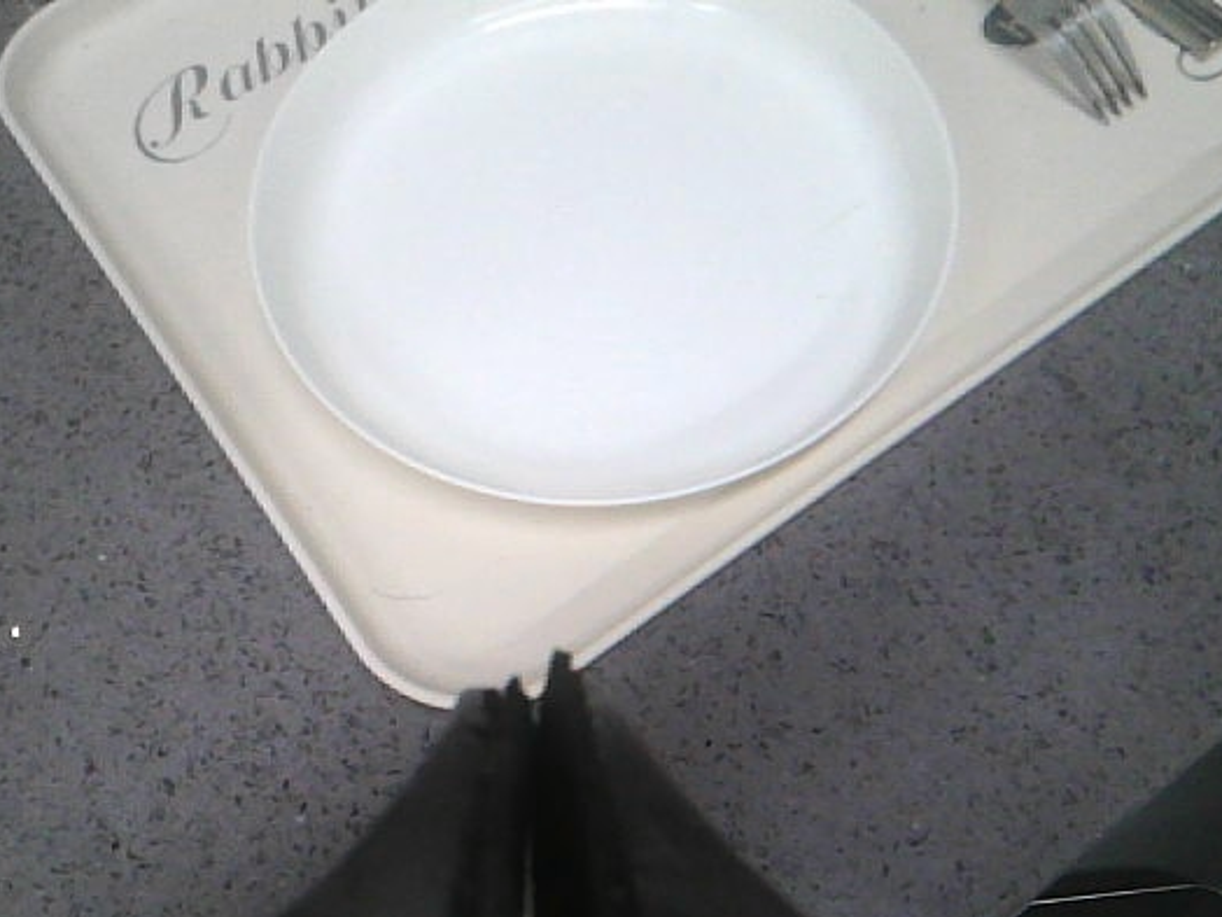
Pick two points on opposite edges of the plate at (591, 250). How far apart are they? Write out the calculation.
Real size ≈ 18.0 cm
Opposite edges: (253, 252), (950, 252)
Size in the image = 950 − 253 = 697 px
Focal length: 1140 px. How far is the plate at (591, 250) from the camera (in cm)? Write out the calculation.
Distance from the camera = focal length × real size / size in the image = 1140 × 18.0 / 697 = 29.4 cm
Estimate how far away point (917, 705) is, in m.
0.261
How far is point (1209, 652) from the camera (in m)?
0.260
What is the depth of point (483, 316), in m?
0.310
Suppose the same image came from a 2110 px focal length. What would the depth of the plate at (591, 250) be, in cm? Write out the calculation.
Distance from the camera = focal length × real size / size in the image = 2110 × 18.0 / 697 = 54.5 cm
